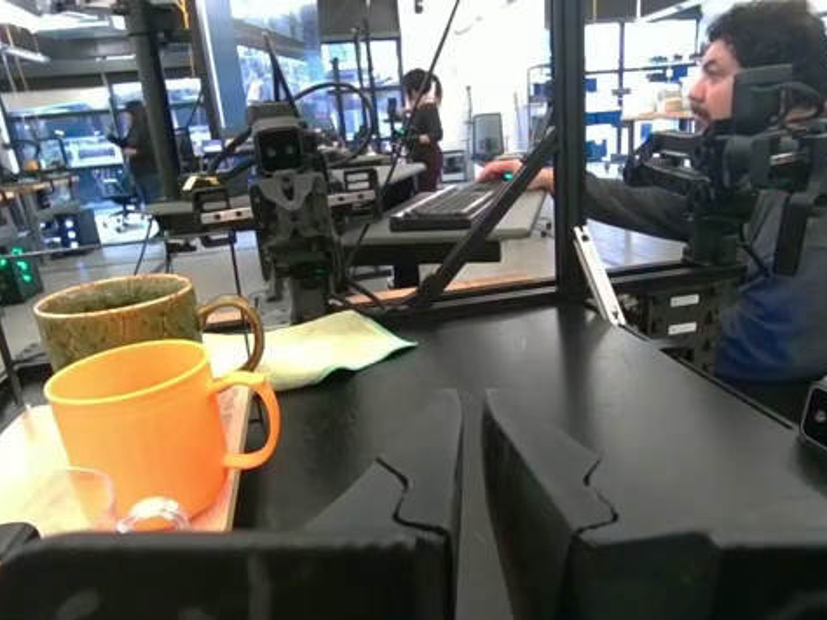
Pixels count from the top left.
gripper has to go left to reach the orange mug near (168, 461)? yes
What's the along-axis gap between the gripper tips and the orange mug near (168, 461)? 6.1 in
